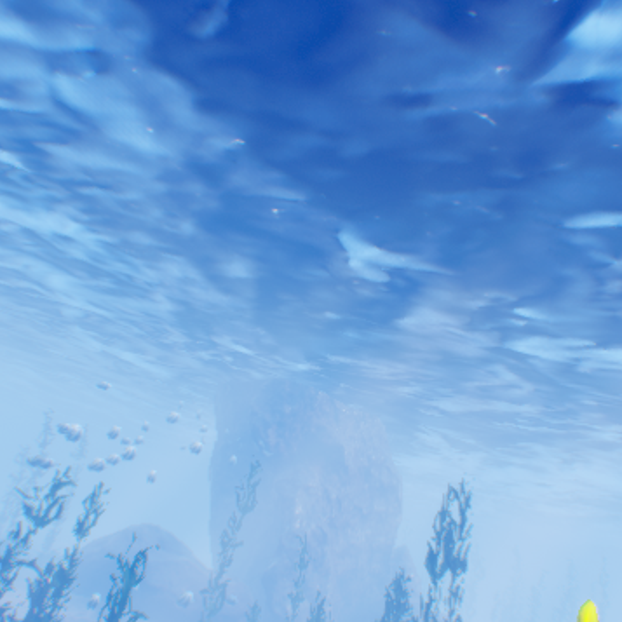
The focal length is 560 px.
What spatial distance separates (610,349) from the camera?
16184 mm

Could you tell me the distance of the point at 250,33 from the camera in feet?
31.0

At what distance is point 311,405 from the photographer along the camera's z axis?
2942cm

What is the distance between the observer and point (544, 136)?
377 inches

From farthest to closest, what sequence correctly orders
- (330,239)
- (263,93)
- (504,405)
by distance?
(504,405) > (330,239) > (263,93)

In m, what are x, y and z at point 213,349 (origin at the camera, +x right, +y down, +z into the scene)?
(-4.75, 2.05, 27.85)

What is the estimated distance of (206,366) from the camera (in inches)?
1251

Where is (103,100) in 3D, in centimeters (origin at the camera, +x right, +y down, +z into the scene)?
(-412, -413, 1205)

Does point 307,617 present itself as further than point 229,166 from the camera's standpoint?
Yes

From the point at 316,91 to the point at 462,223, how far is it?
14.5 feet

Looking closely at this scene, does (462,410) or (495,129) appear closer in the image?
(495,129)

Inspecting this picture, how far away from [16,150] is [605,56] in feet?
43.8

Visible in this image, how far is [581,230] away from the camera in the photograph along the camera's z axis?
11533 mm

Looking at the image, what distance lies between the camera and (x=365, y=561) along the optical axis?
96.2ft

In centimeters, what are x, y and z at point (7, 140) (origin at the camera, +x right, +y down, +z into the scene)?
(-729, -401, 1456)

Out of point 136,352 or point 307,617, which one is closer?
point 307,617

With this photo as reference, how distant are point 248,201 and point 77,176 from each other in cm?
472

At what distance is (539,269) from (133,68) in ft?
31.6

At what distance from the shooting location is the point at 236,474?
106 feet

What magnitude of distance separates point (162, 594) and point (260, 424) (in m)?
8.98

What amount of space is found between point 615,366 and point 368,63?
519 inches

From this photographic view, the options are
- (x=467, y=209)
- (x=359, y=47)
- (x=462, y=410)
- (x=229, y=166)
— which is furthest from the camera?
(x=462, y=410)

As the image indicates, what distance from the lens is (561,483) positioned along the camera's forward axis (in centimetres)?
3799
